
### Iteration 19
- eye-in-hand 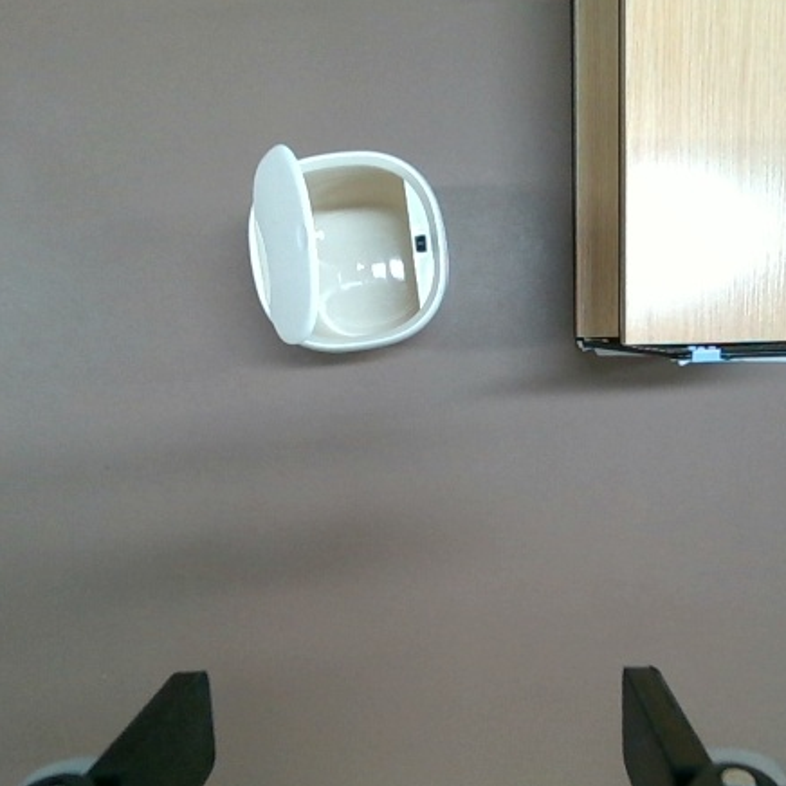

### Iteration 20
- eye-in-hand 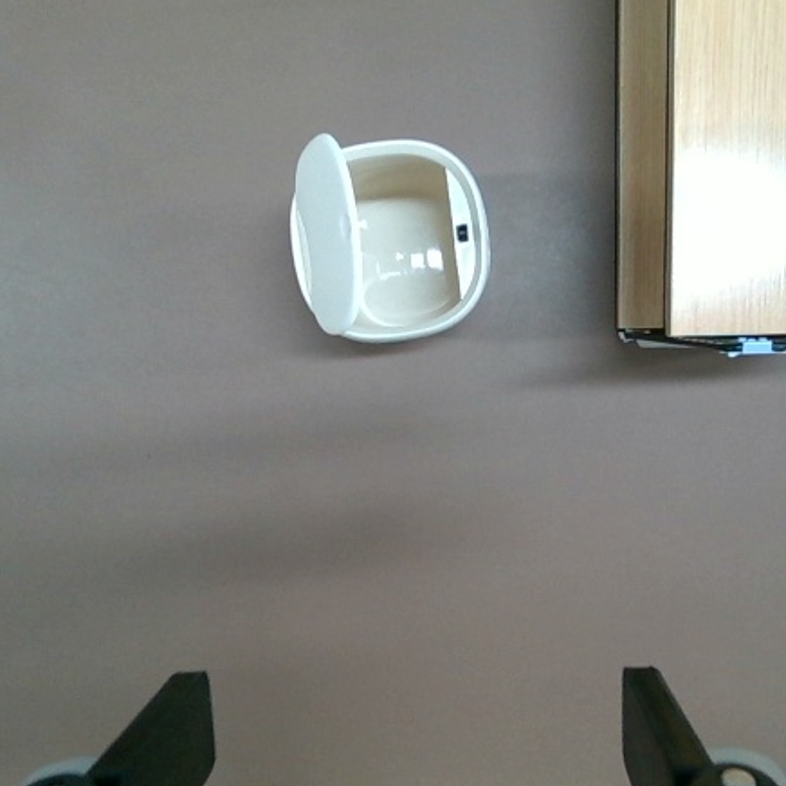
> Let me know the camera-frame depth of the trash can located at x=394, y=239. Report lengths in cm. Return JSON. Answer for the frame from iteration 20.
{"answer_cm": 59.0}
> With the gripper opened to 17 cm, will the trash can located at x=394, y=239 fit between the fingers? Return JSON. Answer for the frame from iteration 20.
{"answer": true}
